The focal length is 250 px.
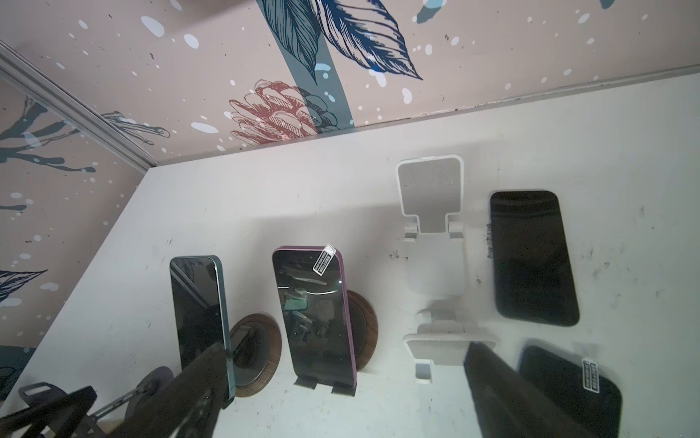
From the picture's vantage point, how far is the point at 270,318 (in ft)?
1.15

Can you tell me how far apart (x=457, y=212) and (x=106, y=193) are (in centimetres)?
84.6

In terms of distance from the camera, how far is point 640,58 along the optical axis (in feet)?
1.14

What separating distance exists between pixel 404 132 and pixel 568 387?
0.37 metres

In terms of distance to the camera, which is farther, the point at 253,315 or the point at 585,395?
the point at 253,315

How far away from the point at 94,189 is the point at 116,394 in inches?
19.55

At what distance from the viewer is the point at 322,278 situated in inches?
8.83

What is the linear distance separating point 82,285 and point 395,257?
2.222 ft

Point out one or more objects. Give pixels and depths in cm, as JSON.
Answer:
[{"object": "purple-edged black phone", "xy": [314, 315], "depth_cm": 23.8}]

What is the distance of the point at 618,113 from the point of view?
329 millimetres

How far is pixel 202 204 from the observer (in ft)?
1.74

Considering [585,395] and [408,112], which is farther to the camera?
[408,112]

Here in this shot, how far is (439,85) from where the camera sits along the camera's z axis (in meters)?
0.43

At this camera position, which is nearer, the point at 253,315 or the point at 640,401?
the point at 640,401

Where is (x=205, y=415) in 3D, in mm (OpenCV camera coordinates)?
(-48, 63, 82)

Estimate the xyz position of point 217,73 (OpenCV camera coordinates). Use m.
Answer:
(-0.256, -0.257, 0.477)

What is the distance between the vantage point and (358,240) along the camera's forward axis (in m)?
0.37

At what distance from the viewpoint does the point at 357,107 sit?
0.49 metres
